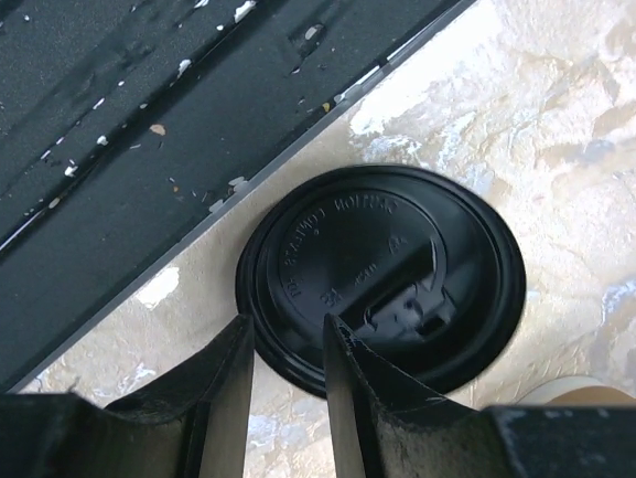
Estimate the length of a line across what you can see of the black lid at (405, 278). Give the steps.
True span ~ 10.2 cm
Endpoints: (236, 283), (523, 276)
Span in the image = sqrt((523 - 236)**2 + (283 - 276)**2) = 287 px
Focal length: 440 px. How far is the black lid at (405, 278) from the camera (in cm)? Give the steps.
Distance = focal length * true span / span in the image = 440 * 10.2 / 287 = 15.6 cm
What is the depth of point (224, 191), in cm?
16.0
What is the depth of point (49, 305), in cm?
16.8
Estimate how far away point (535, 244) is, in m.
0.175
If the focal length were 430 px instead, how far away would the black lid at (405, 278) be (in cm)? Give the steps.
Distance = focal length * true span / span in the image = 430 * 10.2 / 287 = 15.3 cm
